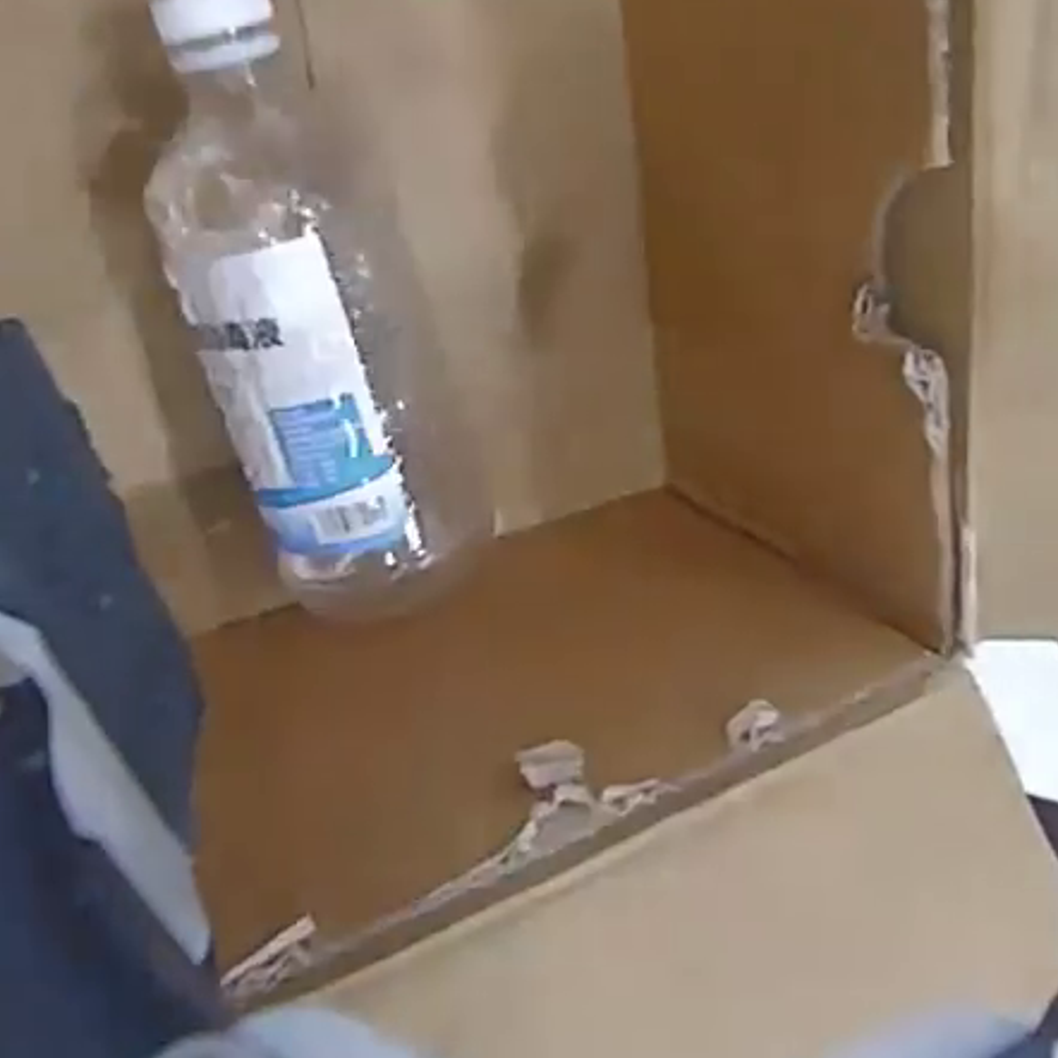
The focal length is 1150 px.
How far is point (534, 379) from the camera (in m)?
0.409
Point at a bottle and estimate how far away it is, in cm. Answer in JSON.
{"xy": [290, 286], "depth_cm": 29.8}
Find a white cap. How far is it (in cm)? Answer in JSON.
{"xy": [216, 22], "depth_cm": 28.8}
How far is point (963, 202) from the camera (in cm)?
28.6
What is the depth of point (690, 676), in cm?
32.3
